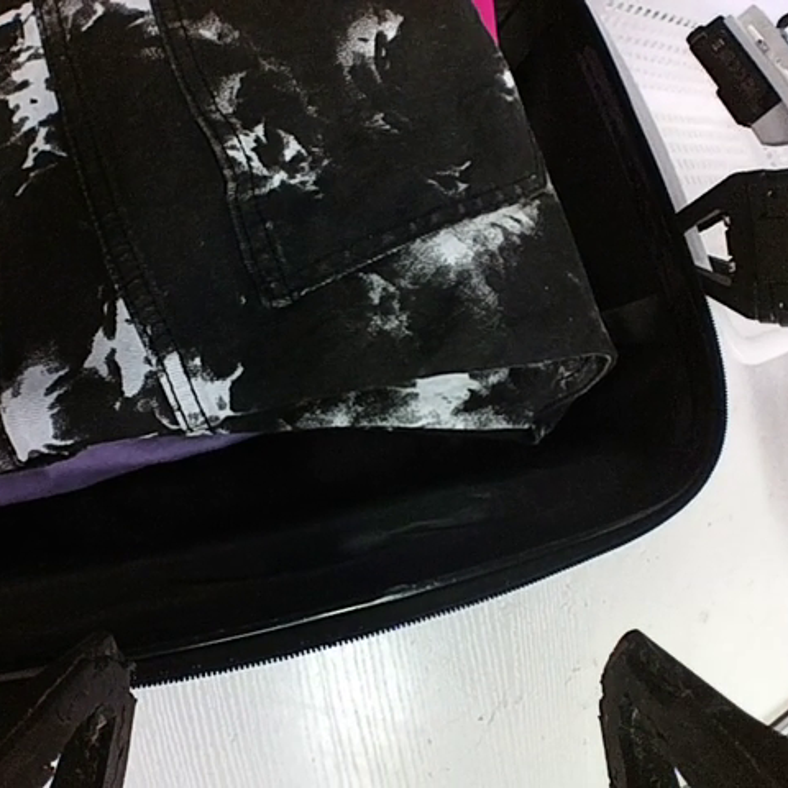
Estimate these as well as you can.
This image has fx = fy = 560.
Determine if the end effector, advanced 0.3 metres along its pointing direction, would still be short of the black denim garment @ (153,217). no
Sideways, where's the black denim garment @ (153,217) compared to the fingertips? Reply in plain English. For the fingers to line up with the black denim garment @ (153,217), the hand should shift 0.071 metres to the left.
Which vertical adjustment, up or down in the camera picture, aims the jaws straight at the black denim garment @ (153,217)? Reply in plain English. Going by the hand-eye camera, the hand must shift toward the black denim garment @ (153,217) up.
